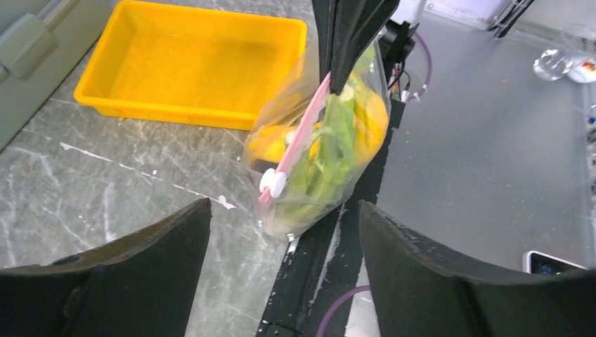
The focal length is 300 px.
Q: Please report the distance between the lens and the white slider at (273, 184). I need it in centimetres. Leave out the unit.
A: 18.1
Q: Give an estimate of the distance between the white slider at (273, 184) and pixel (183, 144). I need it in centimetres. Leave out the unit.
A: 40.8
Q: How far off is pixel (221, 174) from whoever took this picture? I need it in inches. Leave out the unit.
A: 20.6
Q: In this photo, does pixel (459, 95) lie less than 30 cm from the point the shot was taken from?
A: No
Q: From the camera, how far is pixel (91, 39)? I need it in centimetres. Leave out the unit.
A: 59.6
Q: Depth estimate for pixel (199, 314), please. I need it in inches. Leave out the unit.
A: 17.0
